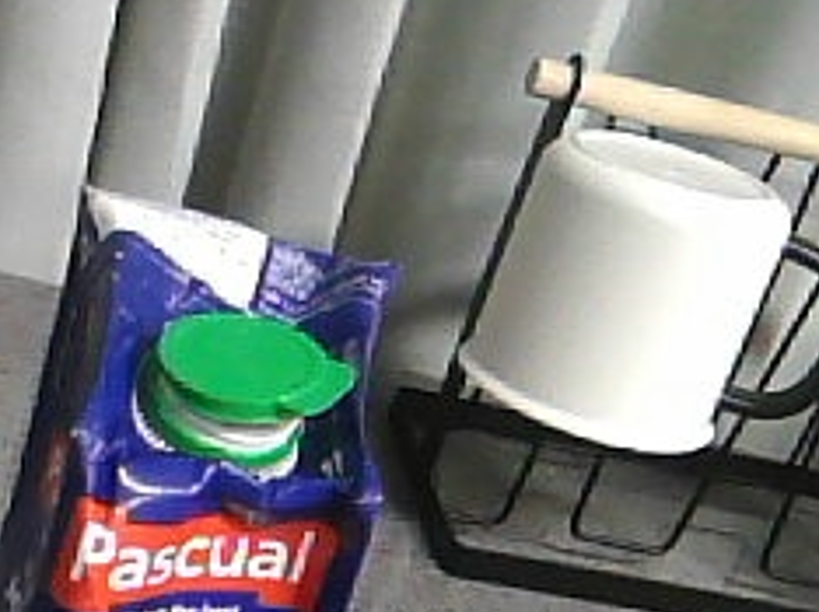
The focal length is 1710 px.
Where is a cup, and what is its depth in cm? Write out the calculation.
Position in the image: (642, 257)
Endpoints: (619, 446), (733, 164)
Size in pixels = sqrt((733 - 619)^2 + (446 - 164)^2) = 304 px
Real size: about 10.7 cm
Depth = focal length * real size / size in pixels = 1710 * 10.7 / 304 = 60.2 cm
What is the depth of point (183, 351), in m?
0.30
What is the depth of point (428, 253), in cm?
79.3
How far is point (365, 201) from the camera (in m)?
0.80
